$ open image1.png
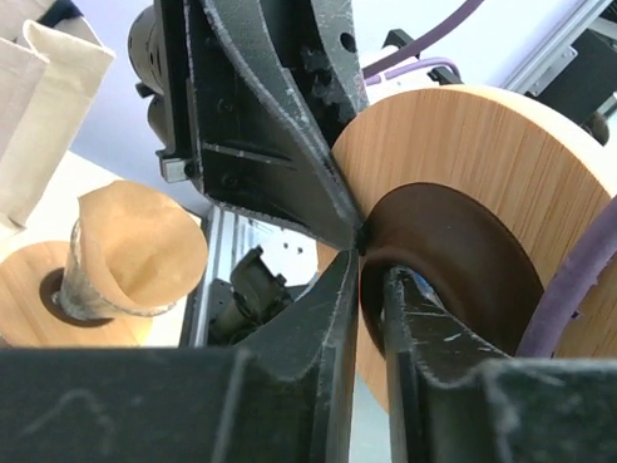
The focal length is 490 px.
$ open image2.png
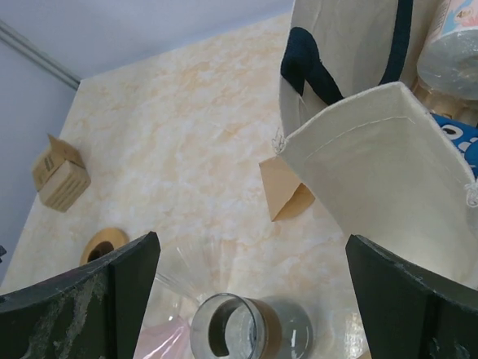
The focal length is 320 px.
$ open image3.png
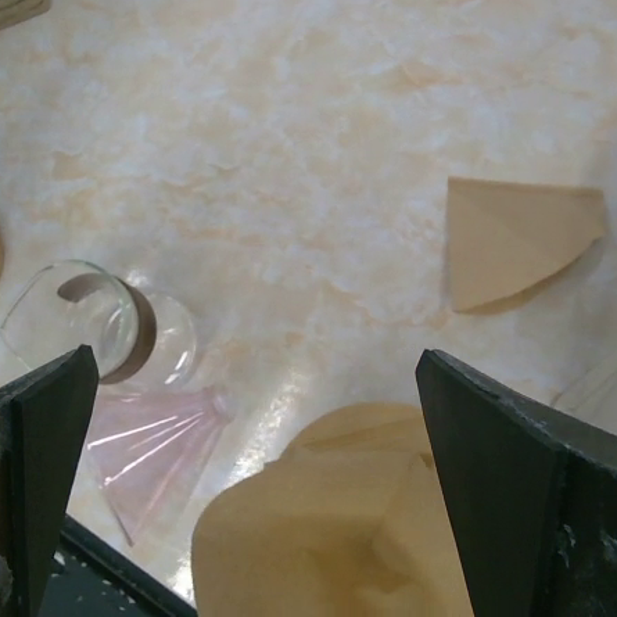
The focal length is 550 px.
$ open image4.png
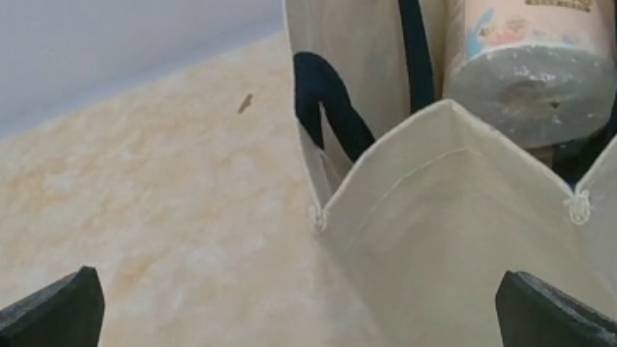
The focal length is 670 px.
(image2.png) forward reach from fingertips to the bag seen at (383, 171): 0.082 m
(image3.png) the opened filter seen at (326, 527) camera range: 0.216 m
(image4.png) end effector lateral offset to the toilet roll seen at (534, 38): right by 0.132 m
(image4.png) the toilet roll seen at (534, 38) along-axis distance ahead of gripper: 0.240 m
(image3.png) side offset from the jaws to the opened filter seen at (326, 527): right by 0.026 m
